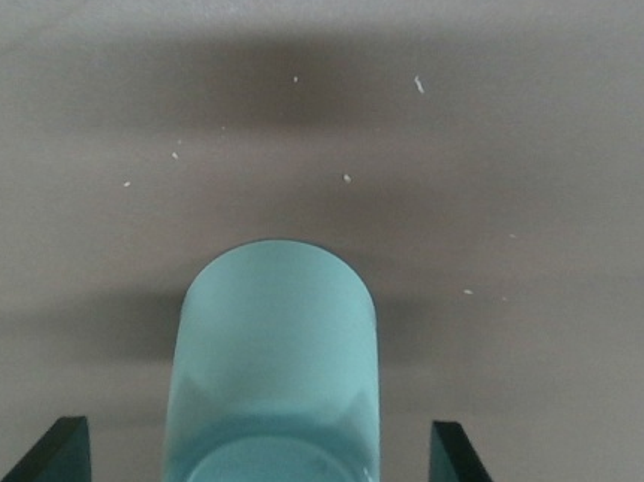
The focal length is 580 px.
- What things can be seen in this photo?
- A pale blue-green cup, two dark gripper fingertips and some small white specks on a grey-brown surface.
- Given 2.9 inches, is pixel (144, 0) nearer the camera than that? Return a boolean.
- False
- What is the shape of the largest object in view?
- It looks like a slightly tapered cylinder with a rounded outline at its far end.
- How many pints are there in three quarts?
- Six pints
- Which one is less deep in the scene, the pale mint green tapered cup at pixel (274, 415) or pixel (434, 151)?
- The nearer one is the pale mint green tapered cup at pixel (274, 415).
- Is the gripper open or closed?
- The gripper is open, with its two fingers far apart.
